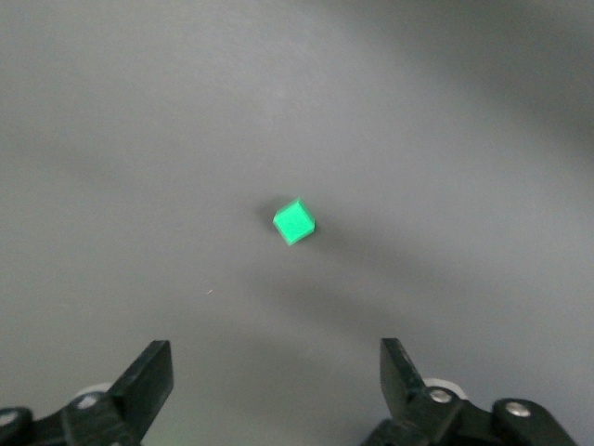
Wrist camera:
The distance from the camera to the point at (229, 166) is 43 cm.
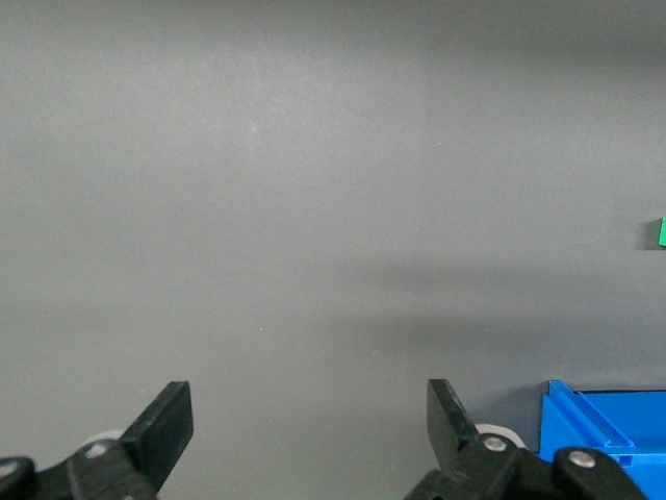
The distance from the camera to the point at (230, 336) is 56 cm.
